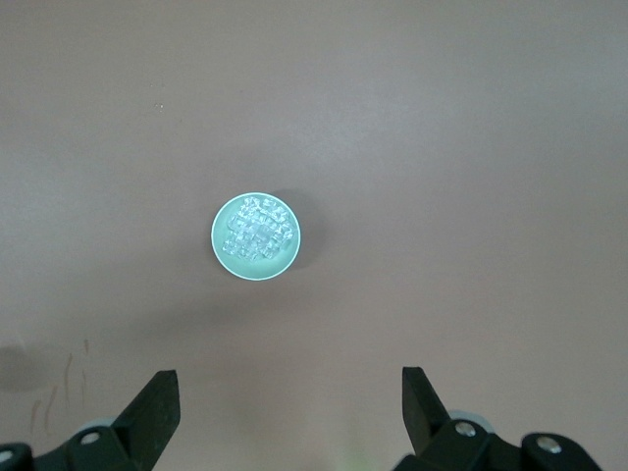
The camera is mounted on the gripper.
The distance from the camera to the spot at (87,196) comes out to 0.60 meters.
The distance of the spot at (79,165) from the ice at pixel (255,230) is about 0.30 meters.
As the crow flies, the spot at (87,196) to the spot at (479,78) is 0.65 meters.
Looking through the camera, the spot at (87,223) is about 0.61 meters away.
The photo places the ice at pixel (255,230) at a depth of 0.60 meters.
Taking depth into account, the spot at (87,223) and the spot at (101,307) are 0.14 meters apart.
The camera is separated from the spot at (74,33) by 0.56 meters.
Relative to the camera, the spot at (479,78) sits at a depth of 0.60 meters.
